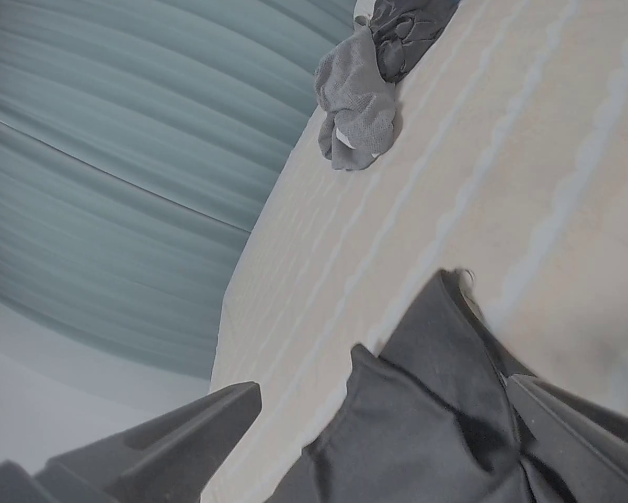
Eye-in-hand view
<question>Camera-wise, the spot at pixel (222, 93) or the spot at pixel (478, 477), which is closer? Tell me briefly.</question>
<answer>The spot at pixel (478, 477), by the look of it.</answer>
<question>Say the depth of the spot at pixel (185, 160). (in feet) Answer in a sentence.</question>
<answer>The camera is 4.7 feet from the spot at pixel (185, 160).</answer>
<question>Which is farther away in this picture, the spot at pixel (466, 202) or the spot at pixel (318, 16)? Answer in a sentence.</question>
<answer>The spot at pixel (318, 16) is the more distant one.</answer>
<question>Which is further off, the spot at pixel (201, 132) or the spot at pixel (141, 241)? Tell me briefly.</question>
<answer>The spot at pixel (141, 241), I'd say.</answer>
